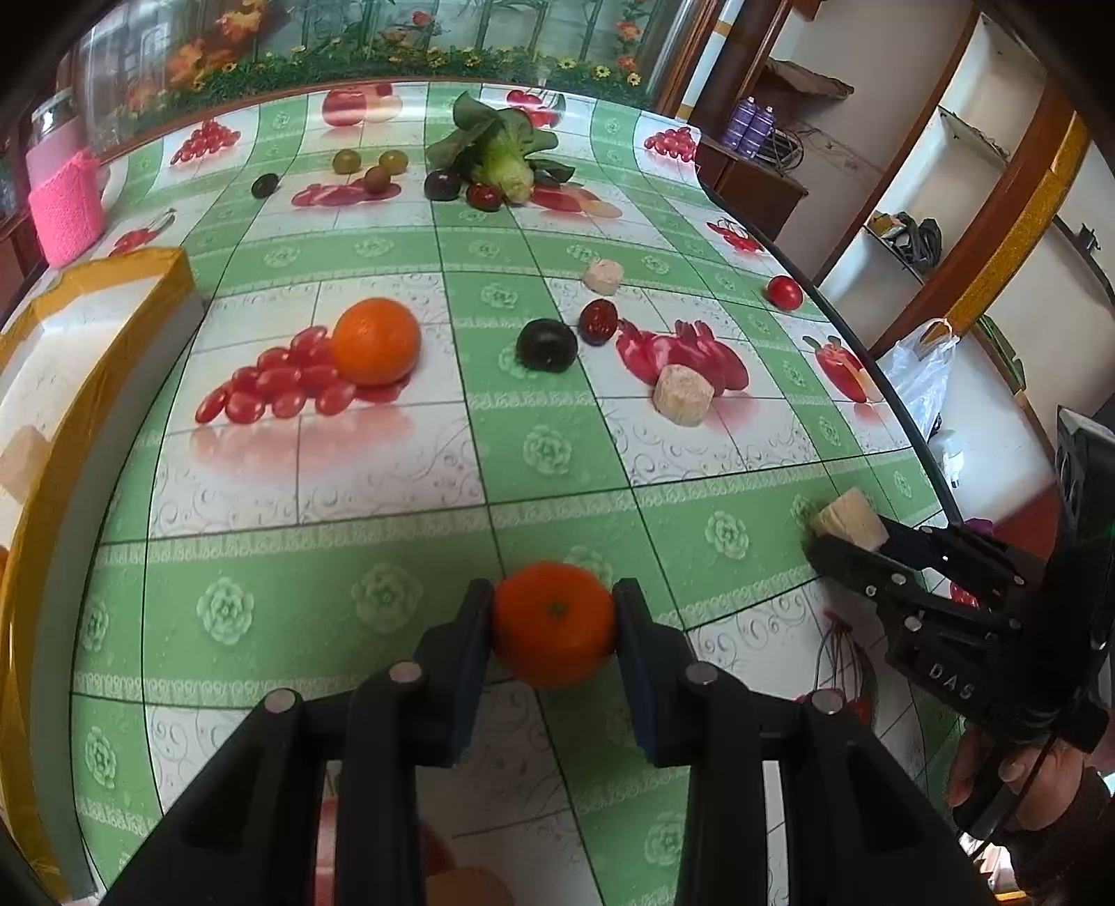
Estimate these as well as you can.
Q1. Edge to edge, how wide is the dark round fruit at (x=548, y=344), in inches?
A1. 1.0 inches

